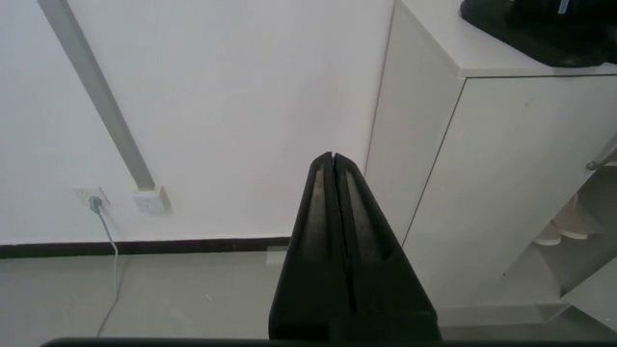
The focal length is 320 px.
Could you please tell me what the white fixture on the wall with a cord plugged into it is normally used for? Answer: It is normally used to supply electricity to devices that are plugged into it.
between the wall outlet at (93, 200) and pixel (429, 280) which is further from camera
Tell me briefly. Answer: The wall outlet at (93, 200).
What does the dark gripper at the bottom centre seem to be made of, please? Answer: It seems to be made of black plastic or dark-coated metal.
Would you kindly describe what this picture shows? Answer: A dark gripper points into a room with a white wall, a grey floor, a plugged-in white cord on the left and a white cabinet with a black object on top on the right.
Along the viewing direction, how far away is pixel (581, 93)? Tell me briefly. Answer: Roughly 0.320 m from the viewpoint.
depth from camera for pixel (300, 162)
Tell me briefly. Answer: That's 0.693 m.
What distance separates pixel (428, 99) from the camera? Tell me briefly. Answer: It's 0.372 m away.
